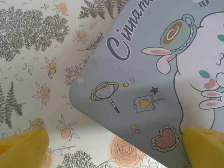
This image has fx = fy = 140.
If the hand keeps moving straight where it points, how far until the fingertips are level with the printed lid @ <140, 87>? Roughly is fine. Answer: 2 cm
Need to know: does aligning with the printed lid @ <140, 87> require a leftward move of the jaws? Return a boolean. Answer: false
